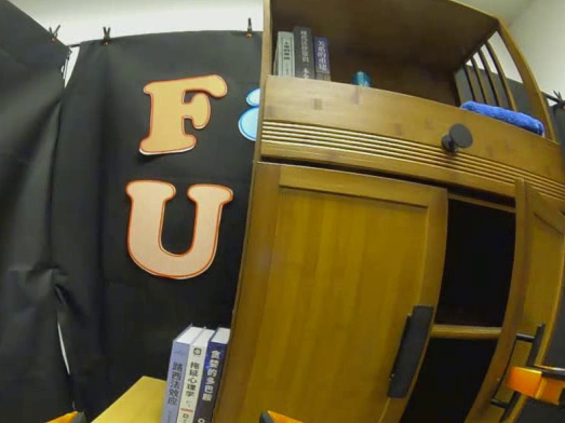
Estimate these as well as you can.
Q: How far does the cabinet seen at (x=351, y=288) lie from the point of view of this shot?
A: 43.7 cm
Q: What's the camera's distance to point (x=153, y=3)?
A: 110.2 cm
Q: What depth would a depth sensor at the camera report for point (x=300, y=216)?
A: 44.3 cm
